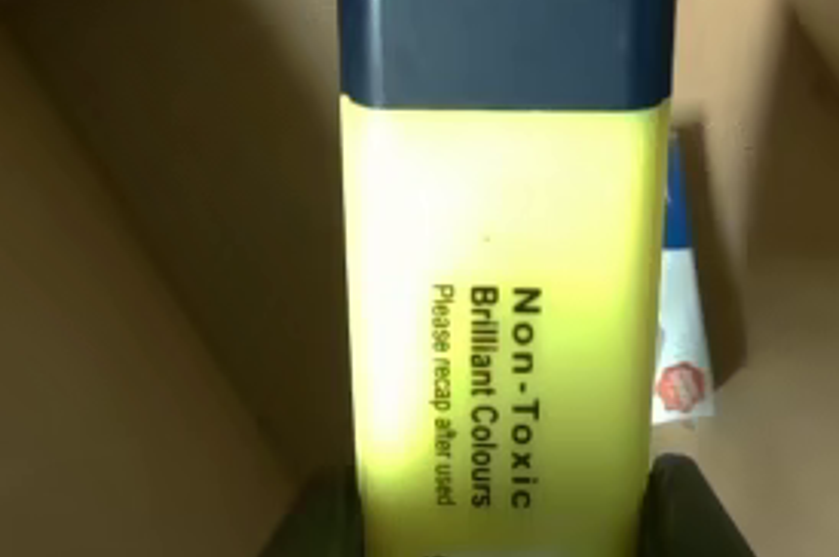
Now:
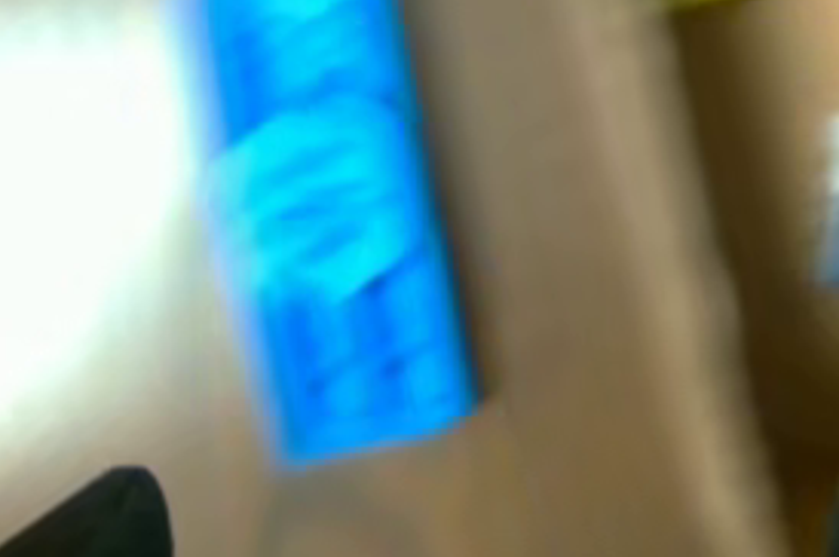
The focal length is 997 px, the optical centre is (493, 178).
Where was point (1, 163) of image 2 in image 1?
out of view
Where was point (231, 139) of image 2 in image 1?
out of view
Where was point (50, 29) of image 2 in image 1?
out of view
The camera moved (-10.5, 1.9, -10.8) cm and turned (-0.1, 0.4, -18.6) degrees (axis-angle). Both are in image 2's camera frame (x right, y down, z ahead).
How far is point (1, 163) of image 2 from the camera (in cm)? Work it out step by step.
Same point in image 1: out of view, so can't triangulate
Estimated depth: about 30.5 cm
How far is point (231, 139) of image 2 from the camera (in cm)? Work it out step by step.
Same point in image 1: out of view, so can't triangulate
Estimated depth: about 28.4 cm
